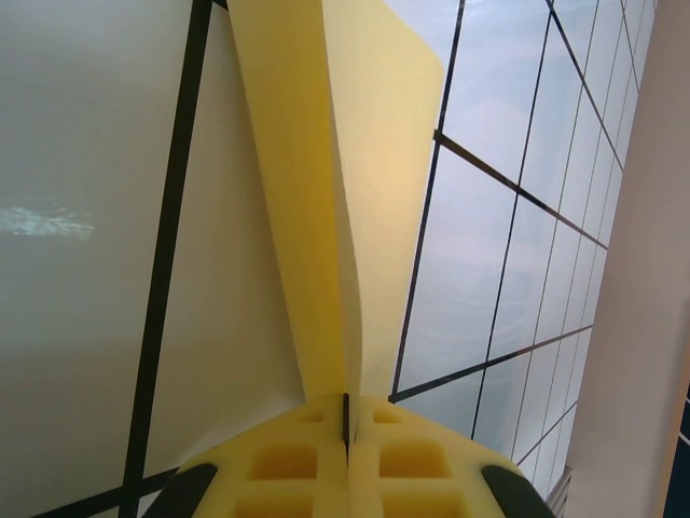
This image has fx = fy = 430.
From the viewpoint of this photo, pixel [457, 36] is 157 millimeters away.
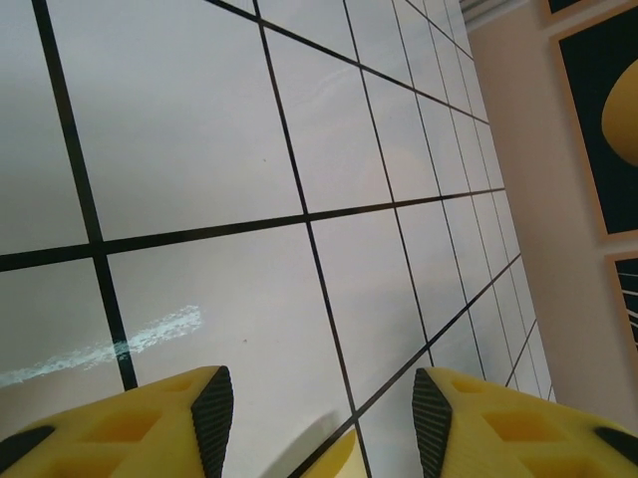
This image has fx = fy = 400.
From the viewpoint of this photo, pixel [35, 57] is 109 millimeters away.
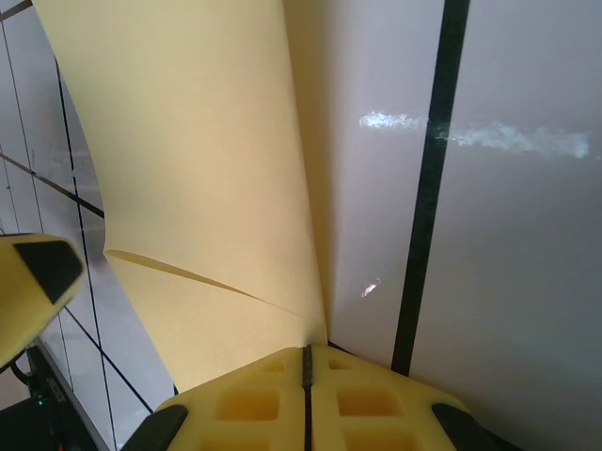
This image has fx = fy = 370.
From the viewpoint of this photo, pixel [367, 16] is 66 millimeters away.
